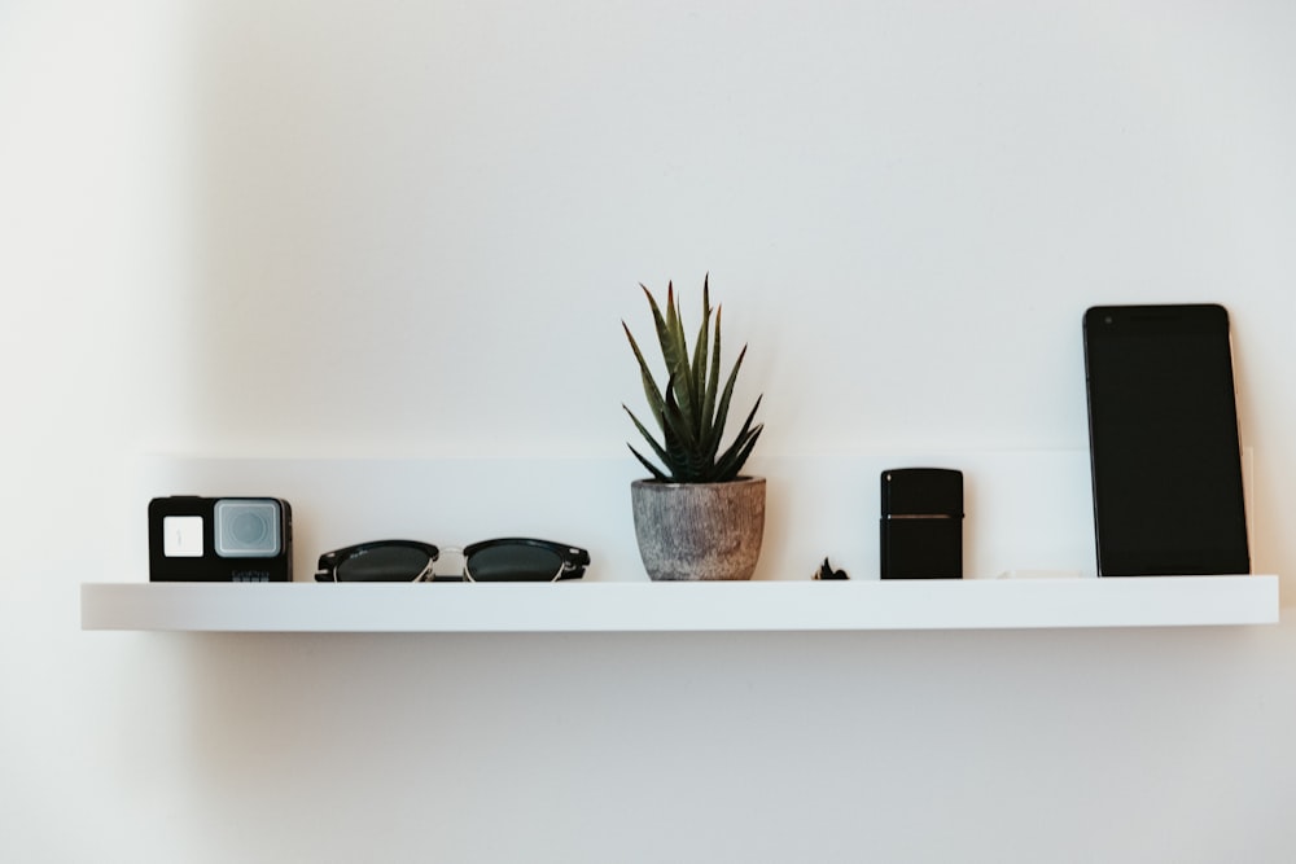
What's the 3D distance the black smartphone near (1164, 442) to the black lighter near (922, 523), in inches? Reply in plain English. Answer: Straight-line distance, the black smartphone near (1164, 442) to the black lighter near (922, 523): 5.1 inches.
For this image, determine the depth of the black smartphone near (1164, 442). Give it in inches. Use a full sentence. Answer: Relative to the camera, the black smartphone near (1164, 442) sits at a depth of 36.9 inches.
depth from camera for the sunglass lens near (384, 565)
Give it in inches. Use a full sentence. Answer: The sunglass lens near (384, 565) is at a depth of 37.0 inches.
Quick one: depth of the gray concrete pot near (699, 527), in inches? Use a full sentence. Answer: The gray concrete pot near (699, 527) is at a depth of 35.7 inches.
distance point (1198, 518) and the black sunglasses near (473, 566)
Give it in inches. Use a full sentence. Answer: As the crow flies, point (1198, 518) to the black sunglasses near (473, 566) is 14.6 inches.
